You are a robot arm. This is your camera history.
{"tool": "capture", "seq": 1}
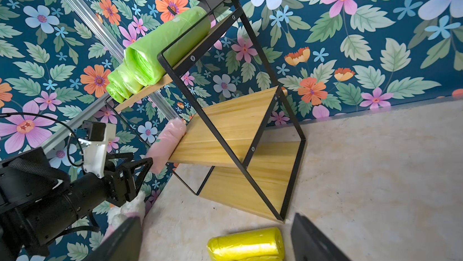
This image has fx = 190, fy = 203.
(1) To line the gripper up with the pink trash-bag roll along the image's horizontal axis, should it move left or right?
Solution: Left.
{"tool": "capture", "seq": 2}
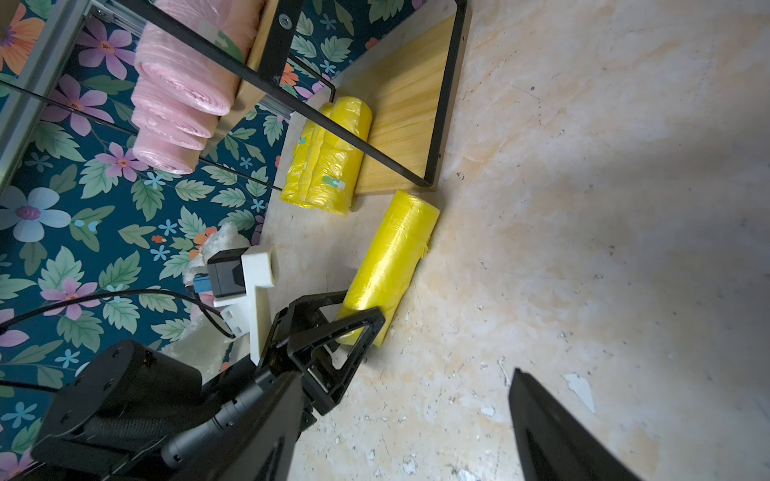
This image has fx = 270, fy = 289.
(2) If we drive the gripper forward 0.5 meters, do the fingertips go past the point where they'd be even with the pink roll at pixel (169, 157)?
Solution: Yes.
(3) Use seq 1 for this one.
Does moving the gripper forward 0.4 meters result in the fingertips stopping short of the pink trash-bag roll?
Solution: No.
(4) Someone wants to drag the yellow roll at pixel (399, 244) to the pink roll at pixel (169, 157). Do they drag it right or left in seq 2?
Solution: Left.
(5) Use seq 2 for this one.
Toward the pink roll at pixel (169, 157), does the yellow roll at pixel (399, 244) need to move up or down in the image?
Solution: Up.
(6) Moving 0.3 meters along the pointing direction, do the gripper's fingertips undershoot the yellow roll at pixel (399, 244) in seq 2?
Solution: No.
